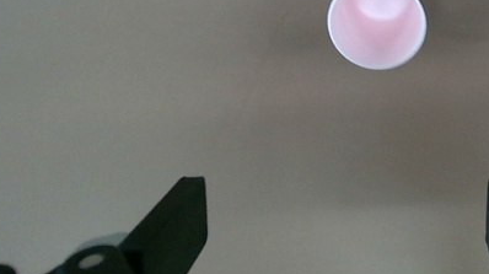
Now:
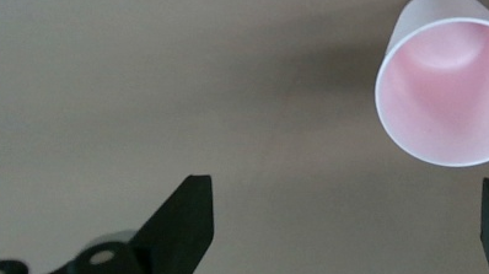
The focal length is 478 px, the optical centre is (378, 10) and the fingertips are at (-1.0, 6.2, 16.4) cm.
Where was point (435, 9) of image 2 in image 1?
out of view
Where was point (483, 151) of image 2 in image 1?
[386, 62]
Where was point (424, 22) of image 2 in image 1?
out of view
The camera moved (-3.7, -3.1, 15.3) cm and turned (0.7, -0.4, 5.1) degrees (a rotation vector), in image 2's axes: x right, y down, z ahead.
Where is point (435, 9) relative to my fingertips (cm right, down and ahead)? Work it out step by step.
In image 1: out of view, so can't triangulate
Depth ≈ 23.7 cm
Right of the camera = (x - centre x) · depth / focal length = (435 - 378) · 23.7 / 478 = 2.8 cm
Down from the camera = (y - centre y) · depth / focal length = (9 - 10) · 23.7 / 478 = 0.0 cm
Offset = (right, down, depth) - fingertips = (2.8, 0.0, 23.7) - (-1.0, 6.2, 16.4) = (3.8, -6.2, 7.3) cm
Would the fingertips close on that exact spot? no
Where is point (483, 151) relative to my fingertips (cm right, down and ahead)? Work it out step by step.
In image 1: (386, 62)
Lens distortion: small
With the camera's turn undone = (386, 62) rotated by (-0.7, 0.4, -5.1) degrees = (394, 67)
Parallax in x = 394 - 483 = -89 px
Pixels from centre = 394 - 378 = 16 px
Depth = (focal length · move right - pixels from centre · move ahead) / parallax = (478 · (-3.7) - 16 · 15.3) / (-89) = (-1768.6 - 244.8) / (-89) = -2013.4 / (-89) = 22.6 cm
Right of the camera = (x - centre x) · depth / focal length = (483 - 378) · 22.6 / 478 = 5.0 cm
Down from the camera = (y - centre y) · depth / focal length = (151 - 10) · 22.6 / 478 = 6.7 cm
Offset = (right, down, depth) - fingertips = (5.0, 6.7, 22.6) - (-1.0, 6.2, 16.4) = (6.0, 0.5, 6.2) cm
Would the fingertips close on that exact spot? no
